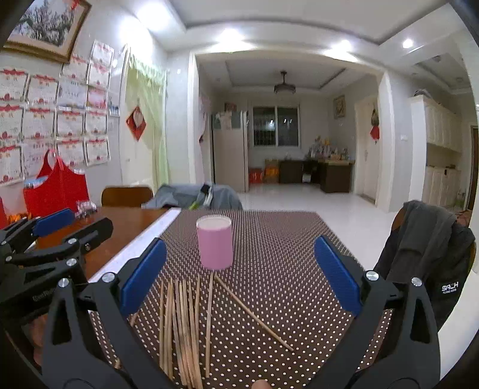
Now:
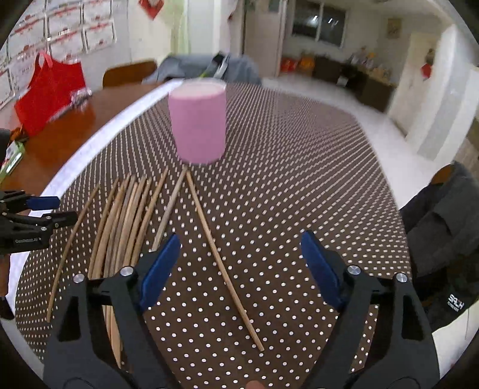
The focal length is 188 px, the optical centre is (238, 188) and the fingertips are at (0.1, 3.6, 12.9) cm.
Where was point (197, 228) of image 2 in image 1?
[233, 304]
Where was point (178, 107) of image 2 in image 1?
[206, 235]
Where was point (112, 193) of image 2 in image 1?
[162, 290]
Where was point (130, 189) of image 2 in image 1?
[177, 288]
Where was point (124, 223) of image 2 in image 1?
[180, 307]
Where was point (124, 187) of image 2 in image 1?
[172, 287]
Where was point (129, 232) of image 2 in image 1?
[187, 312]
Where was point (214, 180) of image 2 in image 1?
[233, 277]
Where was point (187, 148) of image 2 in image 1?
[211, 260]
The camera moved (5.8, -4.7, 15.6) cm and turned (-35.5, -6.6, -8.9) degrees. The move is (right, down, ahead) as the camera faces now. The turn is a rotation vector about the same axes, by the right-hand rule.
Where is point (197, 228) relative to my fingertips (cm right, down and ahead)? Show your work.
Same point in image 1: (233, 304)
Lens distortion: too large to triangulate
Estimated depth ~ 21.2 cm
Right of the camera ~ -4.8 cm
Down from the camera ~ 4.8 cm
From the fingertips = (right, down, depth) - fingertips = (-4.8, 4.8, 21.2) - (0.1, 3.6, 12.9) = (-4.9, 1.2, 8.3) cm
Would the fingertips close on that exact spot? no
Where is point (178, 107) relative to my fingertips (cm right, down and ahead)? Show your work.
Same point in image 1: (206, 235)
Lens distortion: too large to triangulate
Estimated depth ~ 21.2 cm
Right of the camera ~ -7.5 cm
Down from the camera ~ -10.2 cm
From the fingertips = (right, down, depth) - fingertips = (-7.5, -10.2, 21.2) - (0.1, 3.6, 12.9) = (-7.6, -13.8, 8.3) cm
Would the fingertips close on that exact spot? no
